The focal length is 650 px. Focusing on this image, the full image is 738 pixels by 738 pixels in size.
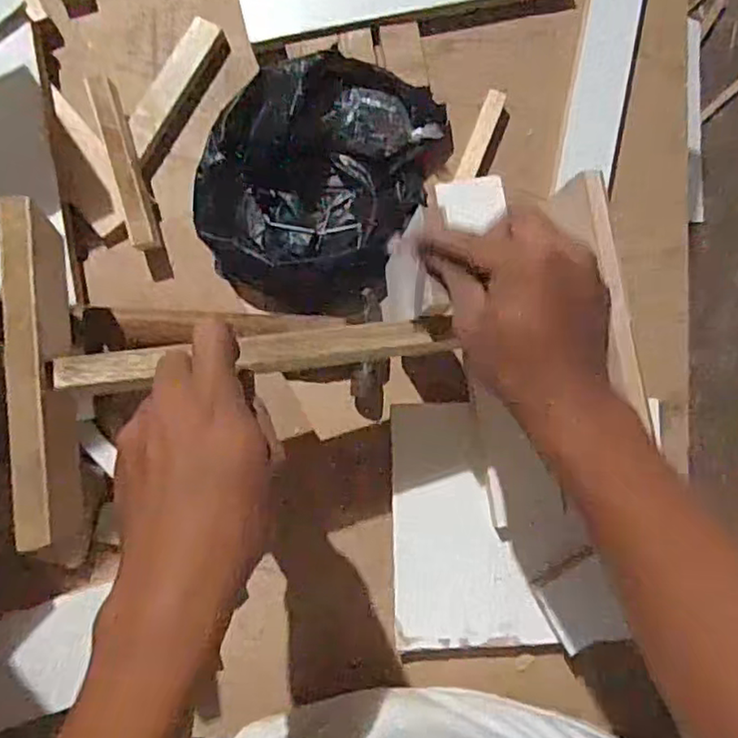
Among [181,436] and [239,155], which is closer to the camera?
[181,436]

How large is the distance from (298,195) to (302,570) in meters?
0.323

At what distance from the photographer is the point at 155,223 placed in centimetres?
55.8

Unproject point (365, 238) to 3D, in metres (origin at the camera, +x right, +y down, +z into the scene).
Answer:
(-0.003, -0.114, 0.568)

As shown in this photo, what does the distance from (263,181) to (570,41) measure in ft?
1.009

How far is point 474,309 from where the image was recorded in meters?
0.363

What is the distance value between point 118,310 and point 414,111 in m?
0.296

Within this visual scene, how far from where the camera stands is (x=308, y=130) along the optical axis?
54.2cm

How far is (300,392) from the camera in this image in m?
0.563

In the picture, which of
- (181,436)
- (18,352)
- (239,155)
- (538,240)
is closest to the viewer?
(181,436)

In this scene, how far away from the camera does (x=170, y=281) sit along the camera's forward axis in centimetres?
55.6

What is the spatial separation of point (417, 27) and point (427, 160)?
0.122m

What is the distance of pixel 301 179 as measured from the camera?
21.69 inches

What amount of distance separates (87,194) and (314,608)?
1.315 feet

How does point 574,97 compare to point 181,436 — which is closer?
point 181,436

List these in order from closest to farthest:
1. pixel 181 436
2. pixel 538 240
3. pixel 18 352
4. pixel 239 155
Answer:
1. pixel 181 436
2. pixel 538 240
3. pixel 18 352
4. pixel 239 155

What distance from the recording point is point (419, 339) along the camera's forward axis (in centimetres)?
44.1

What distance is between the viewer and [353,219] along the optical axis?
565 mm

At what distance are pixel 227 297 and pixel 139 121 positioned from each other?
16.9cm

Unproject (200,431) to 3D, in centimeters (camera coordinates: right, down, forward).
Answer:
(-7.9, 2.9, 31.2)

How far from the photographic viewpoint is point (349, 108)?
21.35 inches

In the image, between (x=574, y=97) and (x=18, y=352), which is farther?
(x=574, y=97)

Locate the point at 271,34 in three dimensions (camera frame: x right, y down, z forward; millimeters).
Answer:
(-85, -289, 556)
